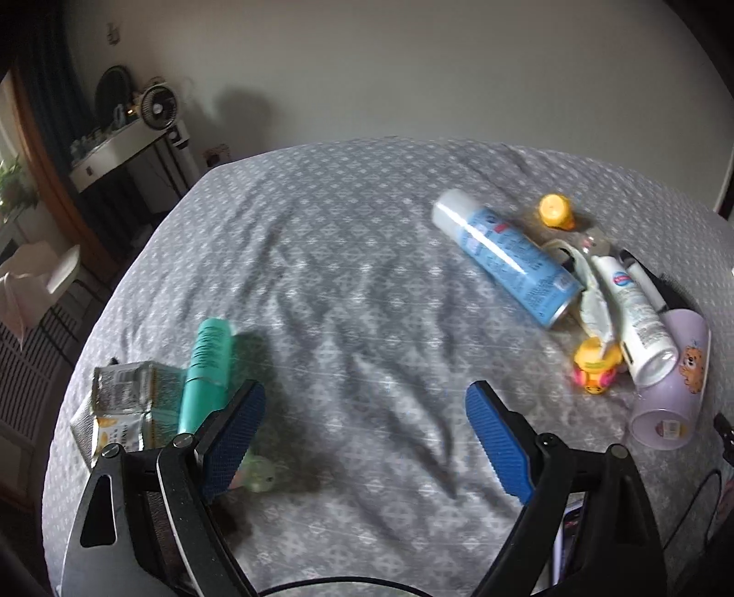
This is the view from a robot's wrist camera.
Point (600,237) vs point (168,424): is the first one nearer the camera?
no

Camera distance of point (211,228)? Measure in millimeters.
365 millimetres

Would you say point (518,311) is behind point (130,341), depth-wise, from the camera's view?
no

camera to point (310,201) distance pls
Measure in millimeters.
350 millimetres

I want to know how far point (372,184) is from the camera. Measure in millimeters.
353 millimetres

